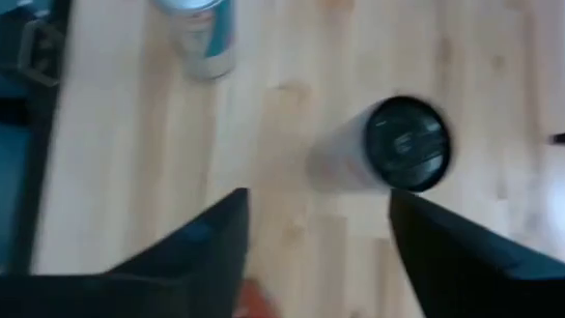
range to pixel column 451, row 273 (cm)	7.3
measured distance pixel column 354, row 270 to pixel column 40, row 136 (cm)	31.0
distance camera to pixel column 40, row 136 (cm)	30.5
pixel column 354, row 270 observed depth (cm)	32.5
